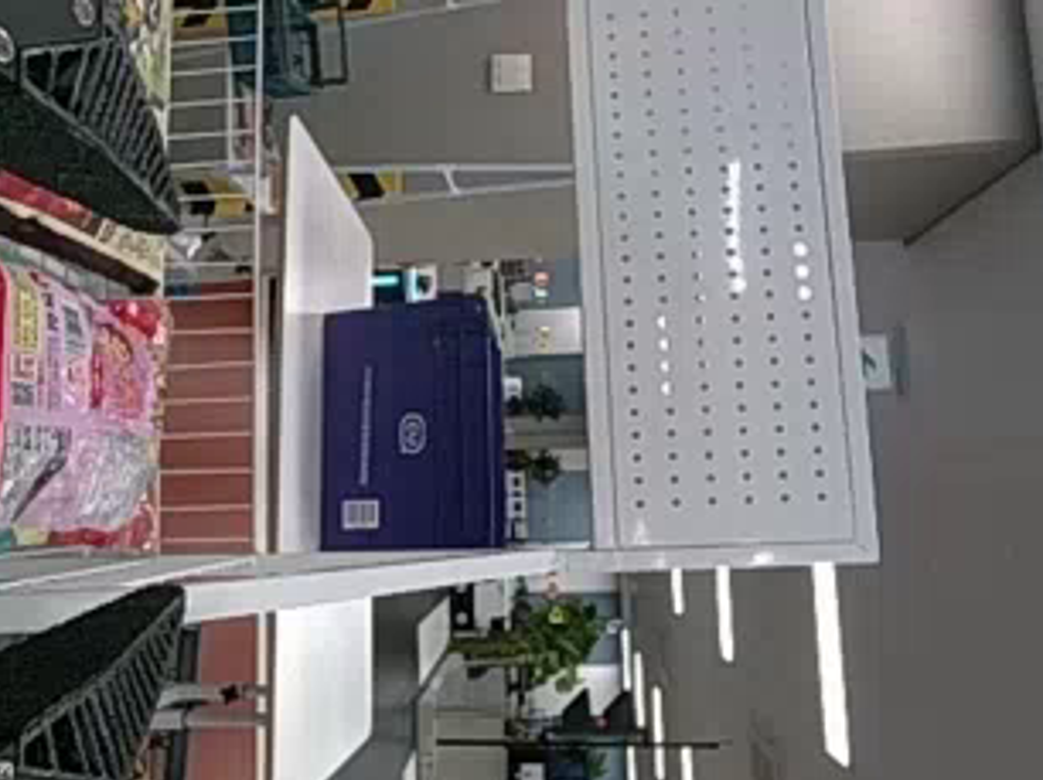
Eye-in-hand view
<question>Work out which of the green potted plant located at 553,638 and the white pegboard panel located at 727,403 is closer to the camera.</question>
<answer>white pegboard panel</answer>
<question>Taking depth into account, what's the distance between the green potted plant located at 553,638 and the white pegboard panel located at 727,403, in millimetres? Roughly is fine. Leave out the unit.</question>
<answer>7127</answer>
